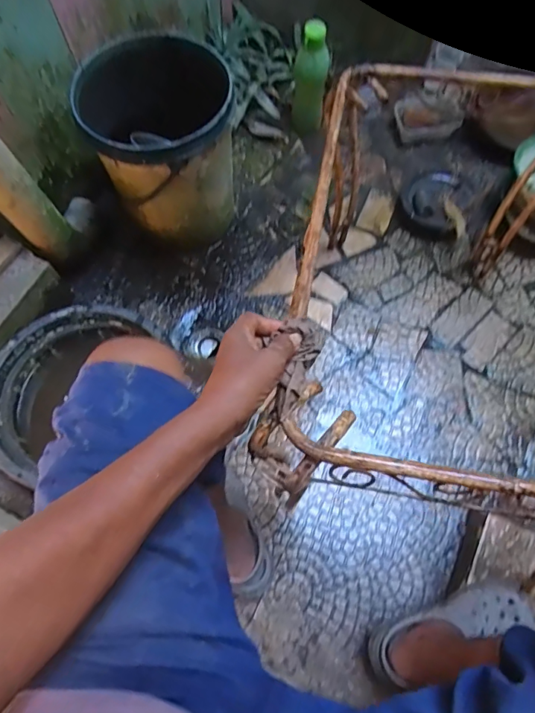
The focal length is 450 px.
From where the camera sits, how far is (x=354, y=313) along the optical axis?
1.065 metres

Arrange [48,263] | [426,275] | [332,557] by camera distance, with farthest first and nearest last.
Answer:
[426,275] → [48,263] → [332,557]

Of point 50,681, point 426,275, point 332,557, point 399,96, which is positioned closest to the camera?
point 50,681

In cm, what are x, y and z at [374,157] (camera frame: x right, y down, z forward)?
(28.7, -53.6, 120.7)

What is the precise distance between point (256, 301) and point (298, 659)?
0.733 m

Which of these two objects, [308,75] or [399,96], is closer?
[308,75]

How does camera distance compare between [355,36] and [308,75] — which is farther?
[355,36]

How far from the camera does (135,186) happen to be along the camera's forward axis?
34.88 inches

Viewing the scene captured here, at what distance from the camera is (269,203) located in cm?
117.2

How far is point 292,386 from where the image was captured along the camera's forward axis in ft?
1.477

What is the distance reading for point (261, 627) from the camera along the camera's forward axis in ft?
2.625

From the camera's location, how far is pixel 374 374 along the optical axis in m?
1.004

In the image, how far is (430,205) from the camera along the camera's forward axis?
1.075 meters

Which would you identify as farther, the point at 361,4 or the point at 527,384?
the point at 361,4

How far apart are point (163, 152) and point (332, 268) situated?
48.8cm

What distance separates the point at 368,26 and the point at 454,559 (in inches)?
52.60

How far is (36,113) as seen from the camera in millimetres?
911

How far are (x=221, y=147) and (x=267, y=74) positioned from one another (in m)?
0.555

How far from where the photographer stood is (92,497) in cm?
33.8

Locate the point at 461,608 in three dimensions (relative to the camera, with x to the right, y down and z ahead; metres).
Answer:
(0.309, 0.401, 0.714)

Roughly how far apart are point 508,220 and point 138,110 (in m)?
0.817

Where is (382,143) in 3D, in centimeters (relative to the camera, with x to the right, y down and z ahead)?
(31.5, -58.4, 122.9)

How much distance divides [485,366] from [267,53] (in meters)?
1.055
